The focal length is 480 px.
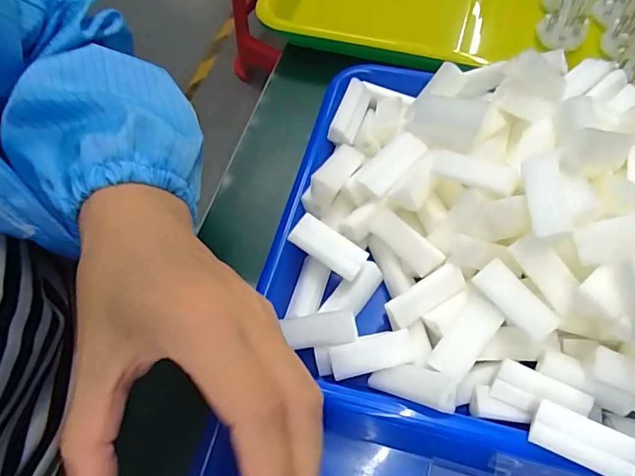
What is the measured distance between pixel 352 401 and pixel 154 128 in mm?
174

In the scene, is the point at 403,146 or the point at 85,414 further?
the point at 403,146

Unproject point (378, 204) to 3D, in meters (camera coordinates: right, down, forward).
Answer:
(0.037, -0.021, 0.293)

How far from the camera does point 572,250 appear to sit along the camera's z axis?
24.2cm

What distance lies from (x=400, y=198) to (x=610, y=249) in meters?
0.11

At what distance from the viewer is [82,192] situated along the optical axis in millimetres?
235

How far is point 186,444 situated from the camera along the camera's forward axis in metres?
0.19

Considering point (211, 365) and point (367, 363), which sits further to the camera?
point (367, 363)

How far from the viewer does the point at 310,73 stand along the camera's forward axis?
0.41 metres

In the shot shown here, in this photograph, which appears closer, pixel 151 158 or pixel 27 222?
pixel 27 222

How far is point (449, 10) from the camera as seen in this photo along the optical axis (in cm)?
60.2

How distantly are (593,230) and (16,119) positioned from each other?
300mm

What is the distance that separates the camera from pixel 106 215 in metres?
0.23

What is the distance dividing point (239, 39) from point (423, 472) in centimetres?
119.0

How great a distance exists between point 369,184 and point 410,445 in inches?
5.86

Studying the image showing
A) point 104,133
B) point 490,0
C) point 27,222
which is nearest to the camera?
point 27,222

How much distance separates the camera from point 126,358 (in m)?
0.19

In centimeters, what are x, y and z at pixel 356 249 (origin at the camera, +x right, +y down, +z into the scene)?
(2.3, 0.7, 28.5)

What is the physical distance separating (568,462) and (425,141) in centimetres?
19.1

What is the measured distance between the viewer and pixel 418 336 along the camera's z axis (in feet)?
0.87

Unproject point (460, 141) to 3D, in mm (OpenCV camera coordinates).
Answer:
(84, -57, 280)

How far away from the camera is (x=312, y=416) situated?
178mm

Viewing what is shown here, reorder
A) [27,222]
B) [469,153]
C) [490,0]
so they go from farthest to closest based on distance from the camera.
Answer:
[490,0]
[469,153]
[27,222]
